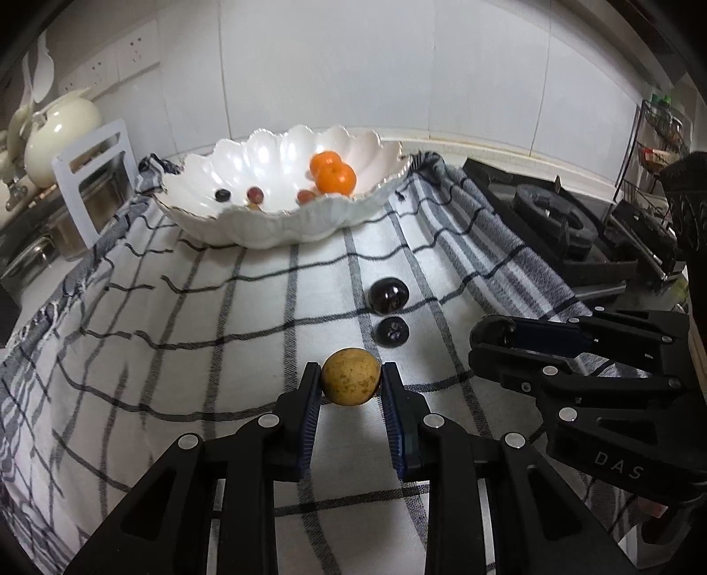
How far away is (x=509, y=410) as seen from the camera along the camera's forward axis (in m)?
0.14

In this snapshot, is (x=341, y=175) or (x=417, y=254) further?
(x=341, y=175)

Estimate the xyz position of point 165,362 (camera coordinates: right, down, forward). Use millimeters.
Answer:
(-135, 45, 161)

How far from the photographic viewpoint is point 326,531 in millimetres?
100

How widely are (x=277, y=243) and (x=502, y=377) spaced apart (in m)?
0.20

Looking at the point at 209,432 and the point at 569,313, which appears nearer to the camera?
the point at 209,432

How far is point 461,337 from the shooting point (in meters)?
0.18

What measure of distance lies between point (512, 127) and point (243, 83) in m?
0.49

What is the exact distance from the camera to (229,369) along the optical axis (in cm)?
16.3

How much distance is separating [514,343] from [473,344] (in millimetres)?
27

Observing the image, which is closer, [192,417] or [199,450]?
[199,450]

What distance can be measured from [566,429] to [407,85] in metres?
0.47

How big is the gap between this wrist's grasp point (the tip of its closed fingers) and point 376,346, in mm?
51

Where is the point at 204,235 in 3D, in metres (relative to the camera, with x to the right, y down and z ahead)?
(-0.123, -0.055, 0.201)

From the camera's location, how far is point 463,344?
175 millimetres

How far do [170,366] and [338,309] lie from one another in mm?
132

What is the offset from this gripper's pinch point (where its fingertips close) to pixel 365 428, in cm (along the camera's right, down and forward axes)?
(0.9, 3.7, 1.0)

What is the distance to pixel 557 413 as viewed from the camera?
0.219 ft

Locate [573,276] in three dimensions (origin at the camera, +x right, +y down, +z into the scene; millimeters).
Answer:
(189, -20, 173)

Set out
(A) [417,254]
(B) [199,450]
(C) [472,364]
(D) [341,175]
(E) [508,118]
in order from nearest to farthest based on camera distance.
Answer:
(B) [199,450]
(C) [472,364]
(A) [417,254]
(D) [341,175]
(E) [508,118]

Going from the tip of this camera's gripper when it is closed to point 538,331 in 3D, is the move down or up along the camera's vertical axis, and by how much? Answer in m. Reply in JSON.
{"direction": "up", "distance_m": 0.018}

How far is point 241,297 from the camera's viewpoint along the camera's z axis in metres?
0.21

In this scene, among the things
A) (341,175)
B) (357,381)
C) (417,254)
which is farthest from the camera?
(341,175)

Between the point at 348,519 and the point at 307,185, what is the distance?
35.2 centimetres

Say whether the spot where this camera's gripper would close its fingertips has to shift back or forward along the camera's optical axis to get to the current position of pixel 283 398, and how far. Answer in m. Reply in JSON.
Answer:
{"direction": "back", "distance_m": 0.037}

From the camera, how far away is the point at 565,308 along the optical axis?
164 mm

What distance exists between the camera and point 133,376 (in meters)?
0.15
